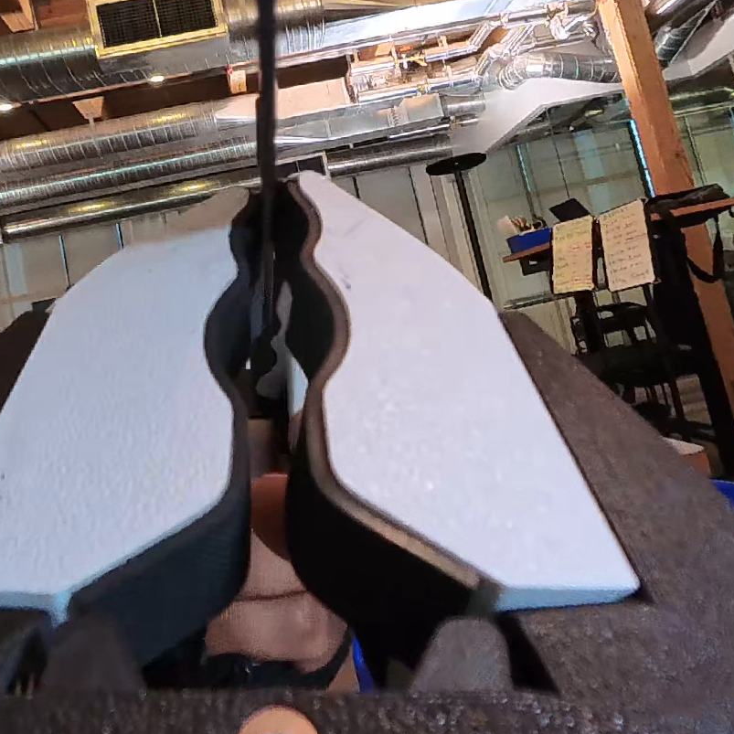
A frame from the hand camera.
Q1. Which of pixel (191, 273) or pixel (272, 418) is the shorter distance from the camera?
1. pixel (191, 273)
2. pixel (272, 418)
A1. 1

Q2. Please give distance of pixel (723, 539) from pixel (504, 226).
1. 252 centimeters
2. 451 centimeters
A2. 2

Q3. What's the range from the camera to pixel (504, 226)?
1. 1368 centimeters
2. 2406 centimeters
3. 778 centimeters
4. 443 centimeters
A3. 4

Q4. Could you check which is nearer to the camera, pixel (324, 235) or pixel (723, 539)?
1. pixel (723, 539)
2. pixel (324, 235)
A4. 1

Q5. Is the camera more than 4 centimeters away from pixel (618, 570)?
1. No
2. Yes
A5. 2

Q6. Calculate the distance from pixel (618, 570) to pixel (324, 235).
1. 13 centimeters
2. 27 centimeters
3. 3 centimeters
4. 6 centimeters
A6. 4

